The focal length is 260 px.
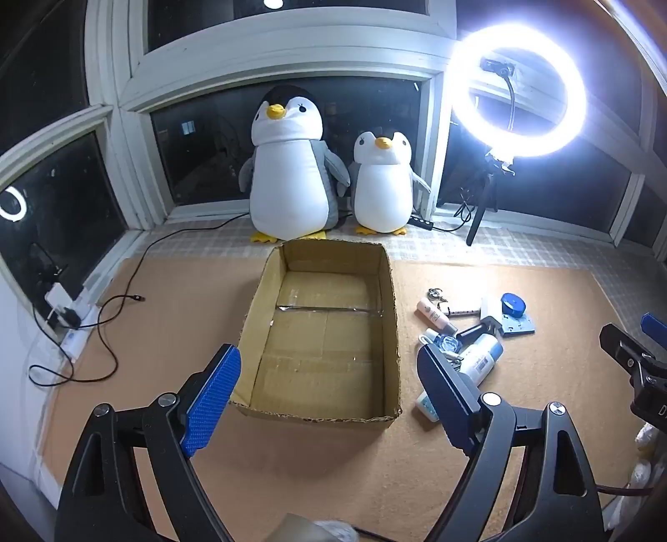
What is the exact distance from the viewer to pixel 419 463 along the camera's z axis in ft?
0.694

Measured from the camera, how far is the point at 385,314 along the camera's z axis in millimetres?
336

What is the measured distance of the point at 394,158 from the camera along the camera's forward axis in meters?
0.413

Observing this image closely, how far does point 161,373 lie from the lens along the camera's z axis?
294 millimetres

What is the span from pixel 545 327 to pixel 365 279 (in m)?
0.341

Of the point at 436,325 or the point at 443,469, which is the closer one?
the point at 443,469

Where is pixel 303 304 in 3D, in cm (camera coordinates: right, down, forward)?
(-3.6, 4.0, 37.6)

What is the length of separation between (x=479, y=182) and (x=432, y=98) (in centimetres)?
20.3

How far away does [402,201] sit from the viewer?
1.507ft

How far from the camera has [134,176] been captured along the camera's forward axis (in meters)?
0.484

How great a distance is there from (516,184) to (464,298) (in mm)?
414

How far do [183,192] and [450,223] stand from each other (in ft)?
2.295

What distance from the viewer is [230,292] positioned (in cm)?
40.8

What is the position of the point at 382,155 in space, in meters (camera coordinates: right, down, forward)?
(0.096, -0.216, 0.411)

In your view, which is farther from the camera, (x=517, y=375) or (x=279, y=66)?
(x=279, y=66)

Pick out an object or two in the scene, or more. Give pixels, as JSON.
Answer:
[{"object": "open cardboard box", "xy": [388, 292]}, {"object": "black cable", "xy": [103, 318]}, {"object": "power strip", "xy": [76, 340]}]

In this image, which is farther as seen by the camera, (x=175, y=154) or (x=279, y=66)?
(x=175, y=154)

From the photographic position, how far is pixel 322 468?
217 mm
